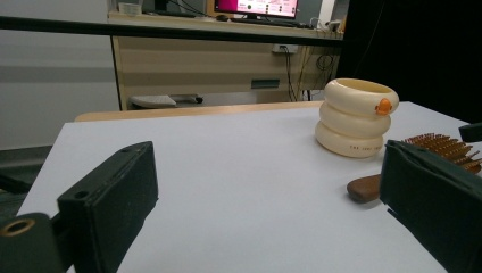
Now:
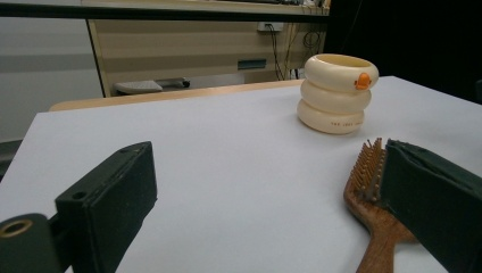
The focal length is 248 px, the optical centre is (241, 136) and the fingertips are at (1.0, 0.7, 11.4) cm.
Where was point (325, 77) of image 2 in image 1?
[345, 101]
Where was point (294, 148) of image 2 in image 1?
[313, 170]
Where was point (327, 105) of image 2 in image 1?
[347, 128]
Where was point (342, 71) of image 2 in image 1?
[363, 95]
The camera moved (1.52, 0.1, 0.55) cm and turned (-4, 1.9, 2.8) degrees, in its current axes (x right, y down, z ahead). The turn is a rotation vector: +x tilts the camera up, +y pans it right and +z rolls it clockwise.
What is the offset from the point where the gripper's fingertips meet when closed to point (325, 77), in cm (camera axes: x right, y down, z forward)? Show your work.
Same point in image 1: (345, 101)
Lens distortion: small
With the camera's turn undone = (345, 101) rotated by (4, -1.9, -2.8) degrees = (334, 79)
Disparity in x = 334 − 325 = 9 px, too small to triangulate
Depth by eye ≈ 33.1 cm
Right of the camera = (x − centre x) × depth ÷ focal length = (325 − 241) × 33.1 ÷ 248 = 11.2 cm
Down from the camera = (y − centre y) × depth ÷ focal length = (77 − 136) × 33.1 ÷ 248 = -7.9 cm
From the fingertips = (right, down, depth) − fingertips = (11.2, -7.9, 33.1) − (1.0, 0.7, 11.4) = (10.2, -8.6, 21.7) cm
Would closing now pinch that exact spot? no
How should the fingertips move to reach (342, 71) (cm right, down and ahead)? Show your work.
Same point in image 1: (363, 95)
Lens distortion: small
With the camera's turn undone = (363, 95) rotated by (4, -1.9, -2.8) degrees = (352, 72)
Disparity in x = 352 − 342 = 10 px
Pixels from centre = 352 − 241 = 111 px
Depth = (focal length × move right − pixels from centre × move ahead) ÷ disparity = (248 × 1.52 − 111 × 0.55) ÷ 10 = (376.96 − 61.05) ÷ 10 = 315.91 ÷ 10 = 31.6 cm
Right of the camera ≈ 13.0 cm
Down from the camera ≈ -8.4 cm
From the fingertips = (right, down, depth) − fingertips = (13.0, -8.4, 31.6) − (1.0, 0.7, 11.4) = (12.0, -9.1, 20.2) cm
Would closing now pinch that exact spot? no
